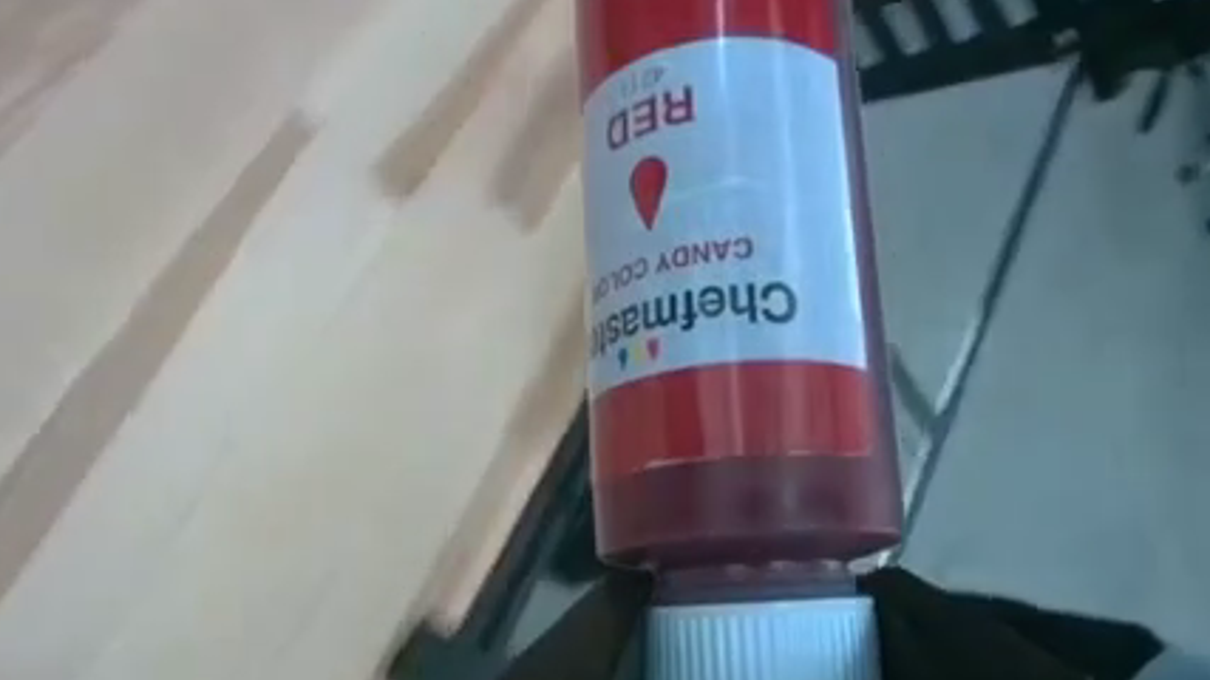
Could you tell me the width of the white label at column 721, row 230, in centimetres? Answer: 3.0 centimetres
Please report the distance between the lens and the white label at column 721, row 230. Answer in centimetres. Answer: 9.8 centimetres
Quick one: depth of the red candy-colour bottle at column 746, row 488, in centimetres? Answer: 9.2 centimetres
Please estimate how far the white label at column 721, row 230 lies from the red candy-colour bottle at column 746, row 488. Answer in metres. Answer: 0.028 metres
